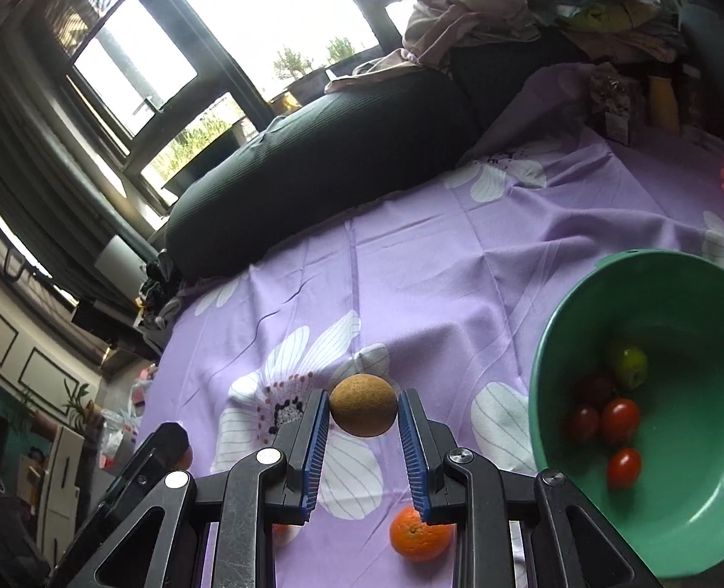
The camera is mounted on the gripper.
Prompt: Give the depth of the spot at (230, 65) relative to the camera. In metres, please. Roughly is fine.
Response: About 0.85m

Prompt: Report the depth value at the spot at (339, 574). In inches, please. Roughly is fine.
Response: About 7in

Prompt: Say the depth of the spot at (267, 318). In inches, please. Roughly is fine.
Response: About 17in

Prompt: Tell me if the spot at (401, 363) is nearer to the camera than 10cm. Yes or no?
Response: No

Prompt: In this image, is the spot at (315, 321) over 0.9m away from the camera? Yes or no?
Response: No

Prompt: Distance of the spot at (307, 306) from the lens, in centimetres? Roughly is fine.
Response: About 42cm

